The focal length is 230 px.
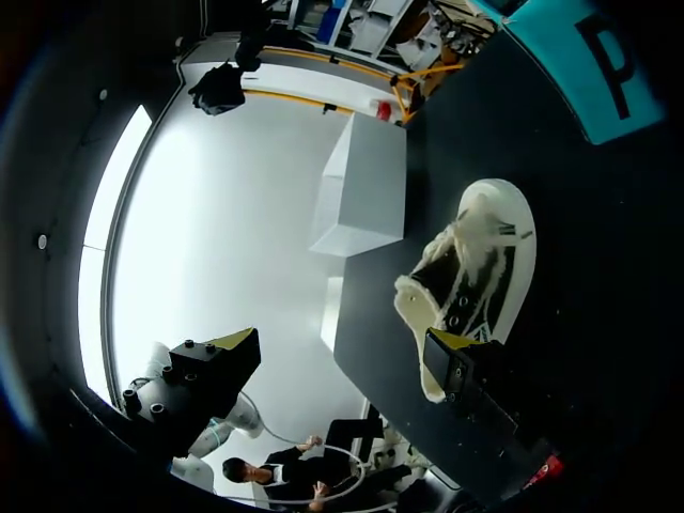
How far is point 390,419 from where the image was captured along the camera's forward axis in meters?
0.340

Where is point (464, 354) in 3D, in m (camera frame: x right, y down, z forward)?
(0.047, 0.039, 0.071)

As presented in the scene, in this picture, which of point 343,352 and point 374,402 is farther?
point 343,352

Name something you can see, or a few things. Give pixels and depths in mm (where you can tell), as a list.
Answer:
- white low-top shoe [482, 265]: 171 mm
- white box [362, 191]: 434 mm
- teal shoebox [583, 65]

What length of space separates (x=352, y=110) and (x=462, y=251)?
4.718ft

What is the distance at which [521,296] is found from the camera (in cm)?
16.6

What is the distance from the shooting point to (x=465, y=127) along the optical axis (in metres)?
0.287

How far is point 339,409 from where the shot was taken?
158.0 cm

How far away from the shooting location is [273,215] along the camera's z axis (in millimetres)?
1619

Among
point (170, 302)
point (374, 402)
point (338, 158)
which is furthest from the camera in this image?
point (170, 302)

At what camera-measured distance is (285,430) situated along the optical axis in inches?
56.08

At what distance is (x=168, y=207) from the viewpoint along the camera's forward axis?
1396mm

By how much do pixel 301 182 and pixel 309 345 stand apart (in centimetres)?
126.2

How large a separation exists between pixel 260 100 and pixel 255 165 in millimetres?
745

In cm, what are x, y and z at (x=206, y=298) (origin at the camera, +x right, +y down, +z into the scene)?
(-99.3, 33.7, 142.4)

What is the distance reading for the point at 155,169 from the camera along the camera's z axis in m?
1.378

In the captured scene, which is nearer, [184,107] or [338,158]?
[338,158]

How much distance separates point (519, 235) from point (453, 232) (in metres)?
0.068
